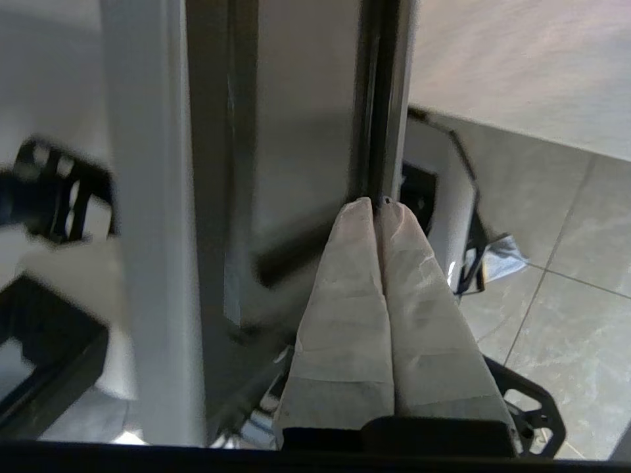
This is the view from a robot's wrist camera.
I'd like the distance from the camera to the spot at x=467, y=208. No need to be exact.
Roughly 94 cm.

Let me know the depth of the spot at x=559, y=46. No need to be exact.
30 cm or so.

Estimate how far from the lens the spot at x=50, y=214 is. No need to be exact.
Roughly 58 cm.

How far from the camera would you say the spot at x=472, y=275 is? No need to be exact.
Approximately 99 cm.

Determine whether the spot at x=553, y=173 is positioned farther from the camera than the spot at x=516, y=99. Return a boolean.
True

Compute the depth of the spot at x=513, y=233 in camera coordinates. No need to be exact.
That's 109 cm.

